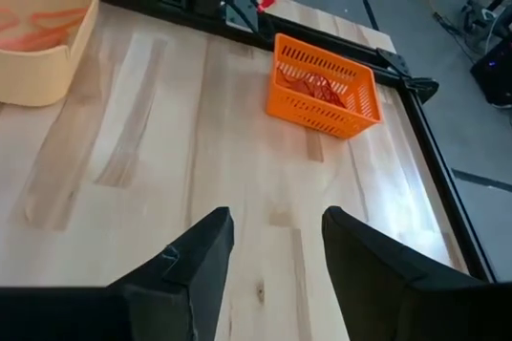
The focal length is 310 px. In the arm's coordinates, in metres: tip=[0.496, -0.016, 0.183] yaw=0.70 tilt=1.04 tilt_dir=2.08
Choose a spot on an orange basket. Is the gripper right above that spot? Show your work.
Orange basket: at (299, 58)
Spot straight below the gripper: (193, 325)
Offset right in the picture: about 0.102 m
Offset up in the picture: about 0.347 m
Picture right, in the arm's axes = (cos(yaw), sin(yaw)) = (cos(0.70), sin(0.70)) = (0.765, 0.644)
Picture up, in the arm's axes = (-sin(yaw), cos(yaw)) = (-0.644, 0.765)
Move = offset right * picture right + offset up * picture up = 0.102 * (0.765, 0.644) + 0.347 * (-0.644, 0.765) = (-0.145, 0.331) m
New position = tip + move = (0.496, -0.016) + (-0.145, 0.331) = (0.351, 0.315) m
Length of the move = sqrt((-0.145)^2 + 0.331^2) = 0.361 m
Lined up (within 0.02 m)? 0.361 >= 0.02, so no
